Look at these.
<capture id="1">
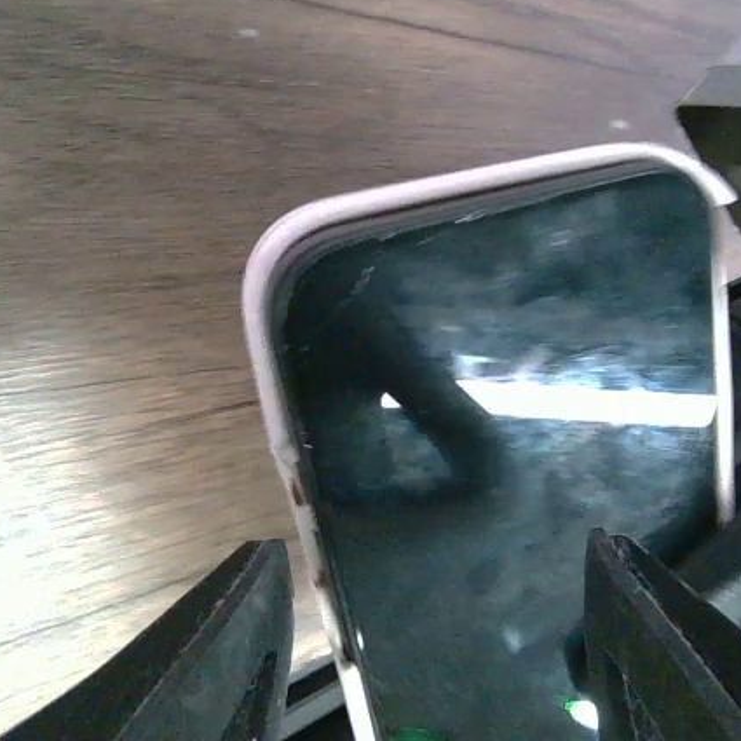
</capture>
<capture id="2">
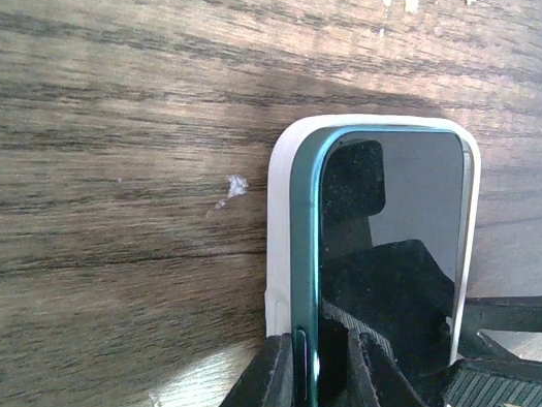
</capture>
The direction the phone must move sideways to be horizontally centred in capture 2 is left.
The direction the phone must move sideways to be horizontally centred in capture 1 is left.
